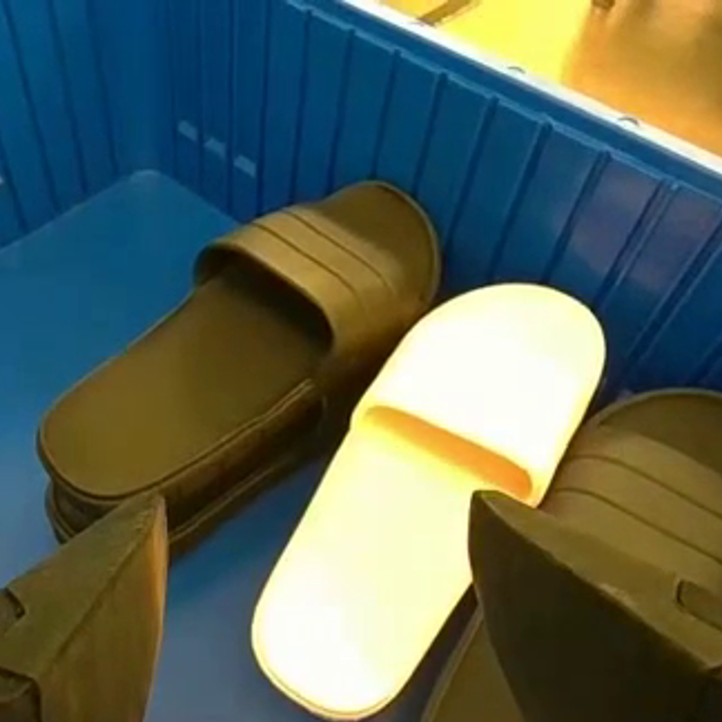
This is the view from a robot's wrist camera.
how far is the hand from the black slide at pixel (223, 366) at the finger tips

~27.8 cm

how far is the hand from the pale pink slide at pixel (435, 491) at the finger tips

~25.2 cm

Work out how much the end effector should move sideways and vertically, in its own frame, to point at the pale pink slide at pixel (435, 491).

right by 7.0 cm and down by 10.8 cm

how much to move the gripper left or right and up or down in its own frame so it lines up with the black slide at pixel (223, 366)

left by 3.4 cm and down by 6.3 cm

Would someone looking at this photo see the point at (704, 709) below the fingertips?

yes

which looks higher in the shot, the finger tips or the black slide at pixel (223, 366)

the black slide at pixel (223, 366)

